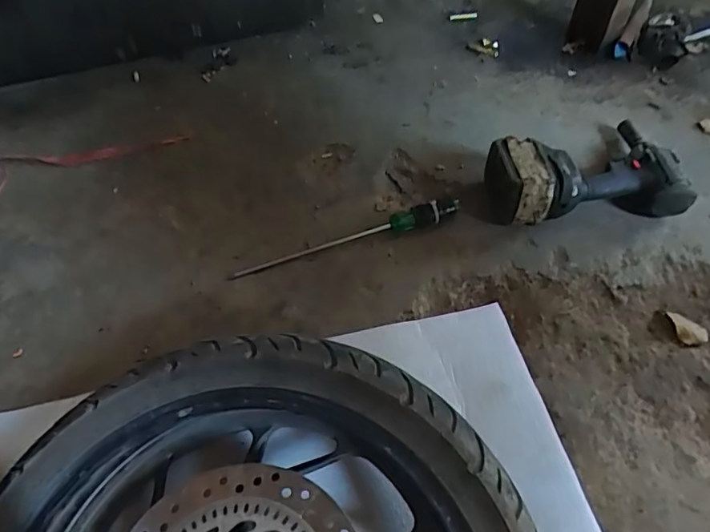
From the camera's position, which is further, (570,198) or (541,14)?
(541,14)

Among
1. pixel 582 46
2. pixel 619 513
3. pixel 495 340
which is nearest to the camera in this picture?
pixel 619 513

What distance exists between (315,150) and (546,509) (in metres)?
0.62

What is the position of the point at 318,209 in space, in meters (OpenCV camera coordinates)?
(-0.055, -0.086, 0.779)

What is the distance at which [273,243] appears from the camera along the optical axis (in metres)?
0.75

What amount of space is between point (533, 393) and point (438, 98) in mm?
566

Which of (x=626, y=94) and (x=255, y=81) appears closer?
(x=626, y=94)

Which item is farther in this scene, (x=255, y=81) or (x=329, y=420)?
(x=255, y=81)

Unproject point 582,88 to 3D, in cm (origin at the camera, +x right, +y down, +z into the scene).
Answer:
(40.8, -31.7, 91.9)

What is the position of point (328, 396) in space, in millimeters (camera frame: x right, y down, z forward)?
(-24, 119, 467)

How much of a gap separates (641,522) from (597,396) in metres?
0.13

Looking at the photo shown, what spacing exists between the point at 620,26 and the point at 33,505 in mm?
1096

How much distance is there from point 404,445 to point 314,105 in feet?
2.16

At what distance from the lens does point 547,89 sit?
0.92 meters

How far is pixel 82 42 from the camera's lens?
103.2 cm

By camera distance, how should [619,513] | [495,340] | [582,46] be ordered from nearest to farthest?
[619,513] → [495,340] → [582,46]

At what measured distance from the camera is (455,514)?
416 mm

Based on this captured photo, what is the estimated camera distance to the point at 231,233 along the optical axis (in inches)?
30.36

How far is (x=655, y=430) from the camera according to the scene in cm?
57.6

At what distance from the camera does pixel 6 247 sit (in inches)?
30.83

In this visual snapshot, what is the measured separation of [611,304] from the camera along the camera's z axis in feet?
2.18

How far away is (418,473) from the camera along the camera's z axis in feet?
1.44

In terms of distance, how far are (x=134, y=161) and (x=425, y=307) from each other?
550mm
